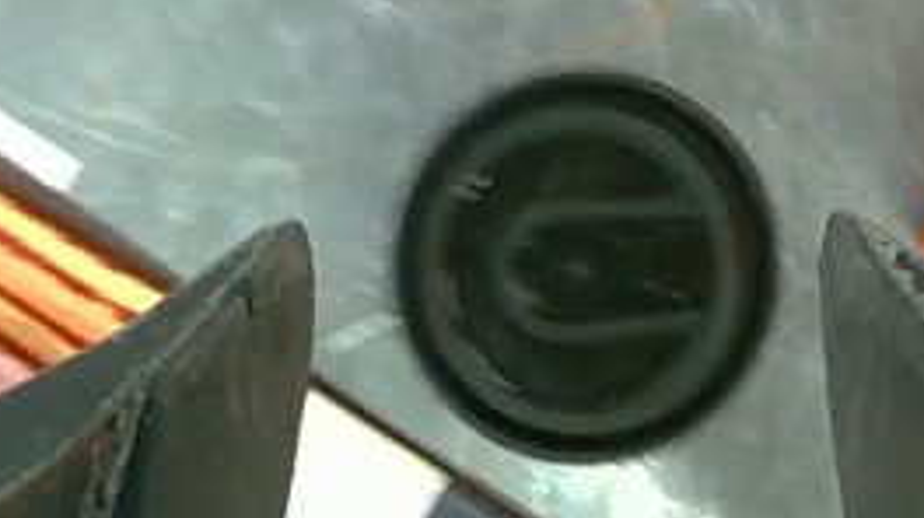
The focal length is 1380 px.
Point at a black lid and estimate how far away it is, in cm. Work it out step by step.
Position in the image: (586, 257)
Opposite edges: (586, 75), (586, 456)
Size in pixels = 456 - 75 = 381 px
True size ~ 8.4 cm
Distance = focal length * true size / size in pixels = 1380 * 8.4 / 381 = 30.4 cm
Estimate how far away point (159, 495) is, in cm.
9.3
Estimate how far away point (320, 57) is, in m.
0.41
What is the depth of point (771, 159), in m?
0.40
